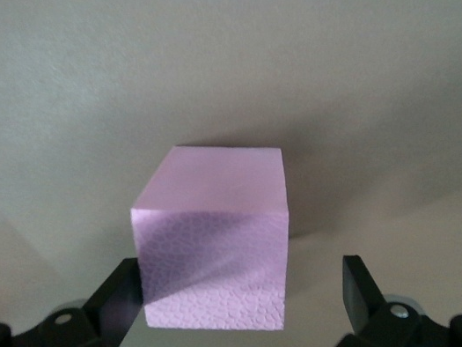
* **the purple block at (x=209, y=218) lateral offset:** Left 10 mm.
